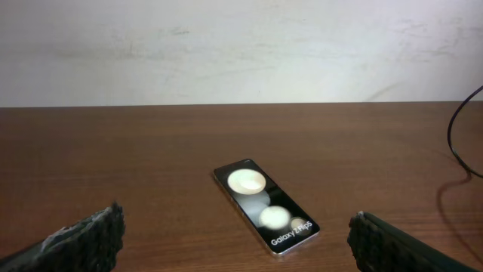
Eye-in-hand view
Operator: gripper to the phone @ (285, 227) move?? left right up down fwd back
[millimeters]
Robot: Right 53 mm / down 155 mm / forward 146 mm.
